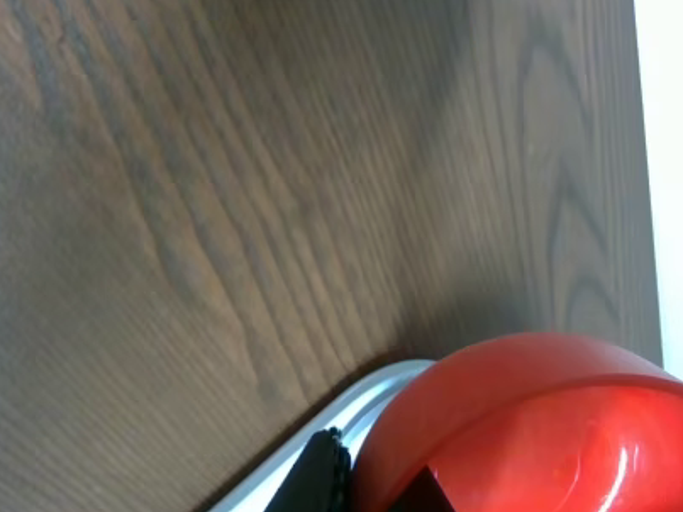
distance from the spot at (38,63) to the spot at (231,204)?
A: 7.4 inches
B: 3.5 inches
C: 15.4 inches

B

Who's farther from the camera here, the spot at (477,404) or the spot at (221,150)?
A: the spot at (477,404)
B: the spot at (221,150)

B

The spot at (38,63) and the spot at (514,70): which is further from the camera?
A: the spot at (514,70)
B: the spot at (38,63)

A

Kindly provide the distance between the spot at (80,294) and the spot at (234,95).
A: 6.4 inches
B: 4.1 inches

B

